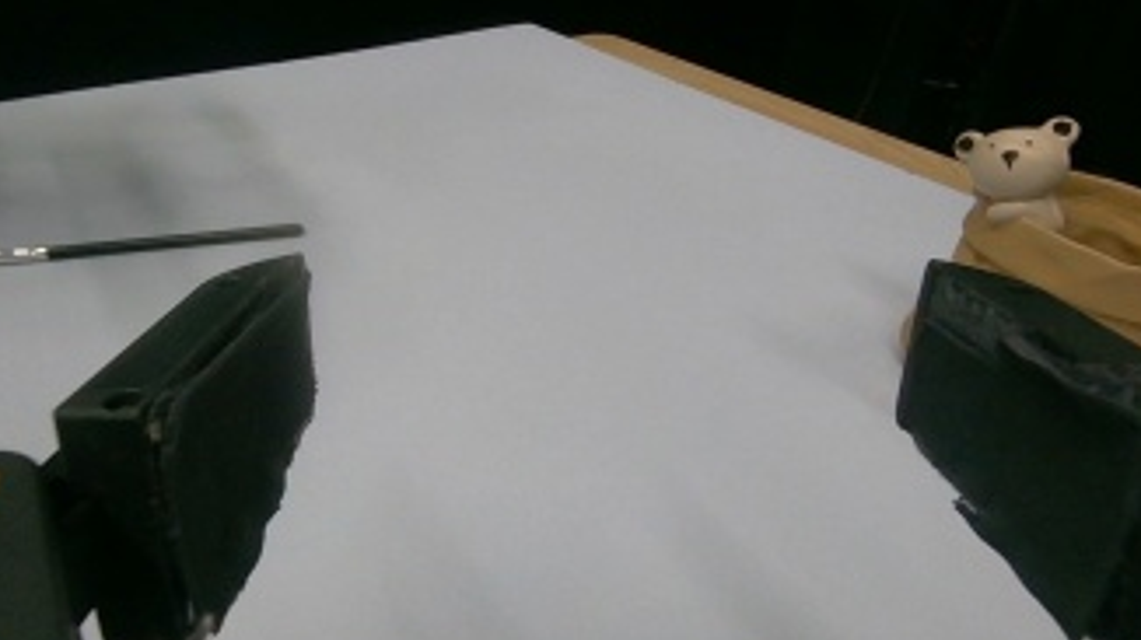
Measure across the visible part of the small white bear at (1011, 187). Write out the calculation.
Actual size ≈ 3.1 cm
Endpoints: (1007, 220), (1019, 126)
Size in the image = √((1019 − 1007)² + (220 − 126)²) = 95 px
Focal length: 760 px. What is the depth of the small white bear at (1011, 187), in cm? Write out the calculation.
Distance = focal length × actual size / size in the image = 760 × 3.1 / 95 = 24.8 cm
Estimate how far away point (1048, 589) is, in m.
0.069
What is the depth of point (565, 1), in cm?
147.4
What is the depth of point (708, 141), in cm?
49.8
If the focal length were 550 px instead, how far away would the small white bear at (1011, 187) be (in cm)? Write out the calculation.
Distance = focal length × actual size / size in the image = 550 × 3.1 / 95 = 17.9 cm
